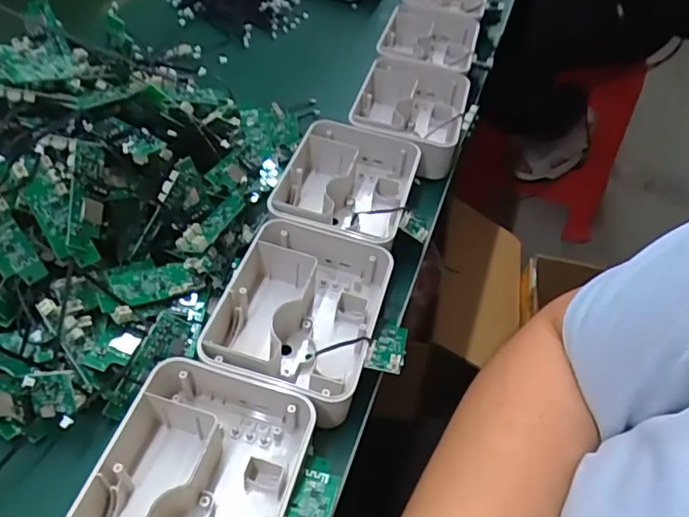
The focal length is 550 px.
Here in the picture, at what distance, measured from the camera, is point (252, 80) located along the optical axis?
0.739 m

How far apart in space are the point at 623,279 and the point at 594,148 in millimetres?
1087

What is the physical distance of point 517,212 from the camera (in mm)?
1363

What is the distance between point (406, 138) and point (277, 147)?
119mm

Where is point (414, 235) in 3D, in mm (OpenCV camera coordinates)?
(52, -17, 410)

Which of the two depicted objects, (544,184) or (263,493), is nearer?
(263,493)

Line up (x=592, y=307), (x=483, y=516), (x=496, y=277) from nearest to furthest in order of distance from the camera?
(x=483, y=516)
(x=592, y=307)
(x=496, y=277)

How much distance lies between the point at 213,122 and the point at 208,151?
0.029 meters

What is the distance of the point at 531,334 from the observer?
1.087 ft

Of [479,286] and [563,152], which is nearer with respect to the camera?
[479,286]

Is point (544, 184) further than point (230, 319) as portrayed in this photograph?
Yes

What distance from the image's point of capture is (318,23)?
68.9 cm

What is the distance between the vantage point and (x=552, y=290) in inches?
39.35

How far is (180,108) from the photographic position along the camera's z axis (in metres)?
0.435

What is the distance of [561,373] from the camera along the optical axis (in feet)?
0.999

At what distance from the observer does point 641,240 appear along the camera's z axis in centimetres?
157.8

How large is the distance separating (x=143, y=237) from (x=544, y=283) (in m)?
0.790

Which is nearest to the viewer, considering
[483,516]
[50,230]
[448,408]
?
[483,516]

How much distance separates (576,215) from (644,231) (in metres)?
0.311

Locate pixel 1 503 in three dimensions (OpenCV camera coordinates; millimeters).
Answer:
(-189, 135, 306)

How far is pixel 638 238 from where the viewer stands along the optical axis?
1.590m

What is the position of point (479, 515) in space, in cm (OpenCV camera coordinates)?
(6.2, 11.9, 25.7)

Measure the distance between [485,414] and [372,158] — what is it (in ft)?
0.890
